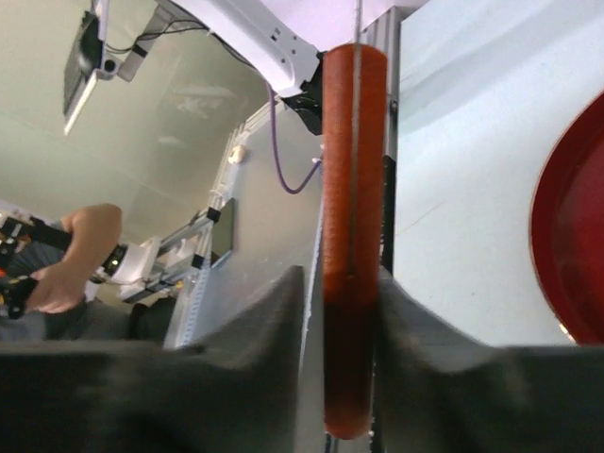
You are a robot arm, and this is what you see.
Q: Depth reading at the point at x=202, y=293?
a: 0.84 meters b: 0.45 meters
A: a
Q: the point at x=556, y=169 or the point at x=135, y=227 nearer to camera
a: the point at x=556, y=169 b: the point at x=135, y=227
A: a
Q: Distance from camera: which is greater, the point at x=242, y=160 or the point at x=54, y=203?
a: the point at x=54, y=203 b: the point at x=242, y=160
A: a
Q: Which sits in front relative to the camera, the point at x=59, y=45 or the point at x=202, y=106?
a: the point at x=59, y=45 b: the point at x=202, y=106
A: a
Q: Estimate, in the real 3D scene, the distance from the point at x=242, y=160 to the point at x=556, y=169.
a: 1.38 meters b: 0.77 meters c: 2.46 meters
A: b
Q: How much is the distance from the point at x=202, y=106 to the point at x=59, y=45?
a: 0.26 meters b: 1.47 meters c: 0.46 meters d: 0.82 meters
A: c
